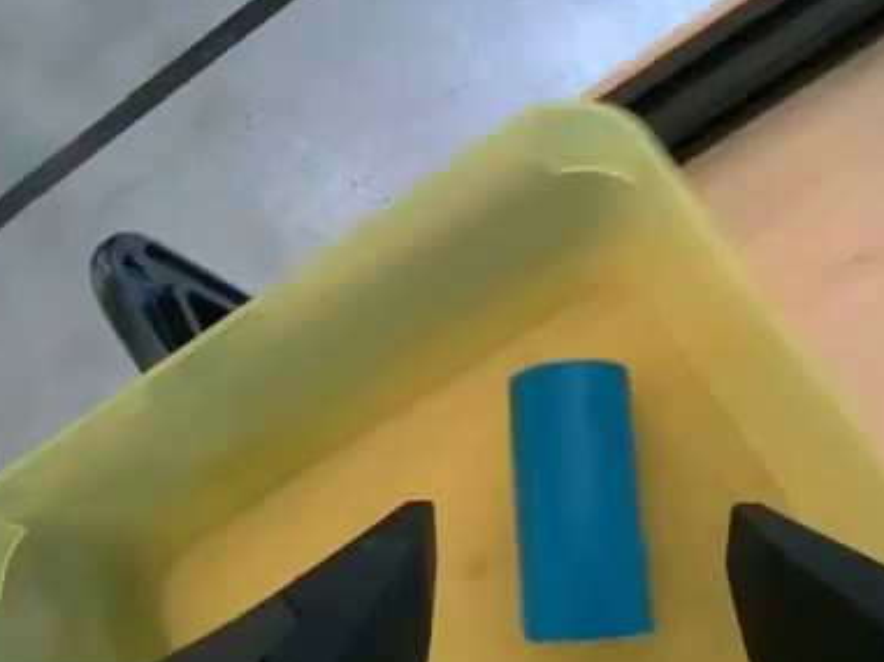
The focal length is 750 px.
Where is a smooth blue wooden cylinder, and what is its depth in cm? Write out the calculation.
Position in the image: (583, 544)
Edges: (564, 364), (589, 637)
Size in pixels = √((589 − 564)² + (637 − 364)²) = 274 px
True size ≈ 6.0 cm
Depth = focal length × true size ÷ size in pixels = 750 × 6.0 ÷ 274 = 16.4 cm
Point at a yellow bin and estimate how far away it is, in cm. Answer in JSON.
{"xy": [546, 256], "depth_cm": 17.6}
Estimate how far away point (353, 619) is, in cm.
7.0
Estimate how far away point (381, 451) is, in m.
0.213
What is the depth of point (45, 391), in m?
1.377
